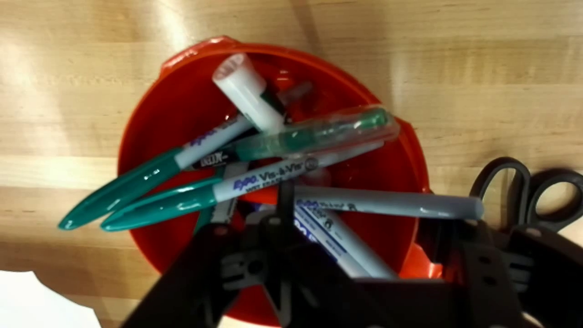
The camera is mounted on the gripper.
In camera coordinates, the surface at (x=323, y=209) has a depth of 15.9 cm.
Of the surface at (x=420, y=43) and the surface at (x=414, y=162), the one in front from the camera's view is the surface at (x=414, y=162).
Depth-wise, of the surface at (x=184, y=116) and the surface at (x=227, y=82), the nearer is the surface at (x=227, y=82).
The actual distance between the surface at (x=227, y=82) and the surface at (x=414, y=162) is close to 8.5 cm.
